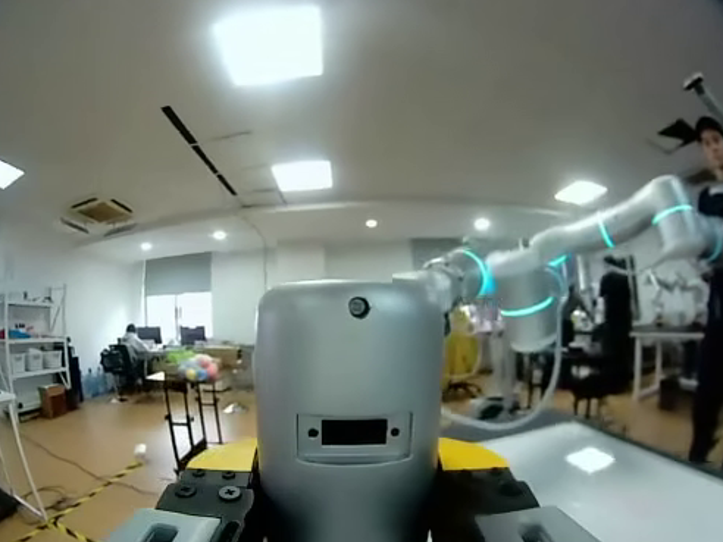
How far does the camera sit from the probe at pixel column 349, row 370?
The estimated depth of the probe at pixel column 349, row 370 from the camera is 6.6 cm.
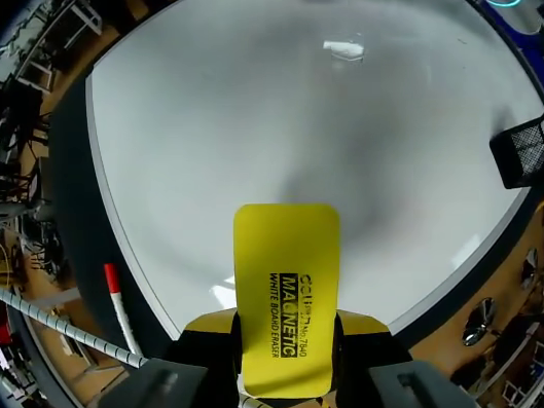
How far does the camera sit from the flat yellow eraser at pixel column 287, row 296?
The estimated depth of the flat yellow eraser at pixel column 287, row 296 from the camera is 8.7 cm.
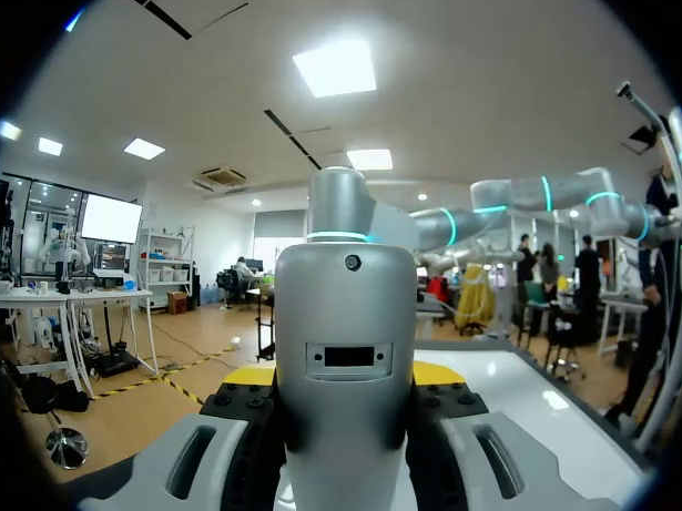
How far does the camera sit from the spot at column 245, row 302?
The estimated depth of the spot at column 245, row 302 from the camera is 503.3 cm.
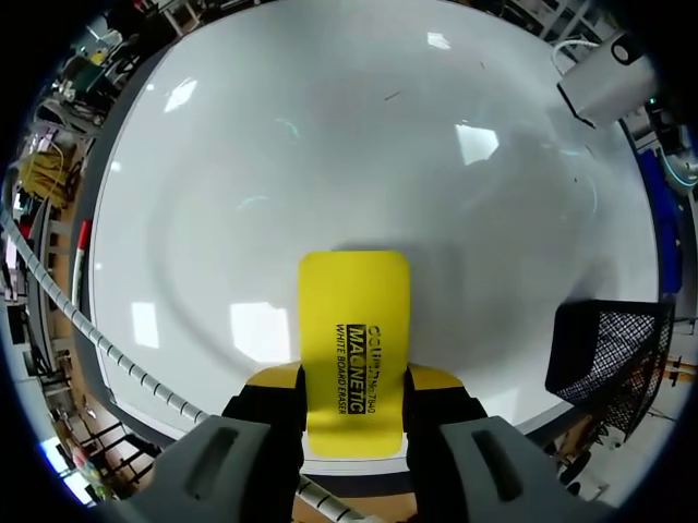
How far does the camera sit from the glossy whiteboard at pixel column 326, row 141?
The estimated depth of the glossy whiteboard at pixel column 326, row 141 from the camera is 13.0 cm.
